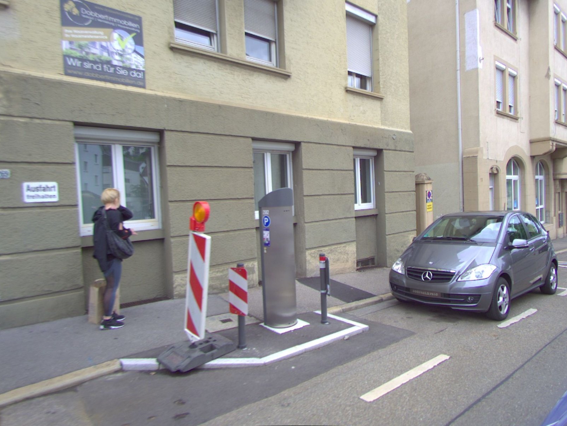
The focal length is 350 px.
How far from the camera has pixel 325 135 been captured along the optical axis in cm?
745

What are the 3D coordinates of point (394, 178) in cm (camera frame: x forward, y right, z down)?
(896, 288, -86)

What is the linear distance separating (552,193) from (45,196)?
21632 mm

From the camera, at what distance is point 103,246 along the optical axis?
4.26 meters

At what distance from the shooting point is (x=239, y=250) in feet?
20.3

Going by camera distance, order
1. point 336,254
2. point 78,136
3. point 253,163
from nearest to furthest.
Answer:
point 78,136
point 253,163
point 336,254

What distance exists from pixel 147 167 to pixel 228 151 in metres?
1.33

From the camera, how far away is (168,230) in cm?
557

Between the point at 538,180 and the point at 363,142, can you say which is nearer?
the point at 363,142

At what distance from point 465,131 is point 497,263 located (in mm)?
9375

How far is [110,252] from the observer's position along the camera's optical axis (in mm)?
4352

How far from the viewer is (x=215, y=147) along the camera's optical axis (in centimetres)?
587

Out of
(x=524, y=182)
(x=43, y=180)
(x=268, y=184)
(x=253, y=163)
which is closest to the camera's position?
(x=43, y=180)

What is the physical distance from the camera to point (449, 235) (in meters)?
5.80

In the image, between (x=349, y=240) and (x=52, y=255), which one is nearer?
(x=52, y=255)

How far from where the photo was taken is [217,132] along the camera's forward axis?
19.4ft

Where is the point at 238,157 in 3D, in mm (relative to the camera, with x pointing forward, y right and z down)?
(6142, -775, -921)

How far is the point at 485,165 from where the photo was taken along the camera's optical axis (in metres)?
12.5

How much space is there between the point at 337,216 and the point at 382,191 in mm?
1858

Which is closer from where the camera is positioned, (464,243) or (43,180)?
(43,180)

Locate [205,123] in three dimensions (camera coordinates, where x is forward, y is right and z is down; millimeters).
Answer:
(5772, -1268, -1393)

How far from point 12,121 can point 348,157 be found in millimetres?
5890

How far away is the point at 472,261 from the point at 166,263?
469cm
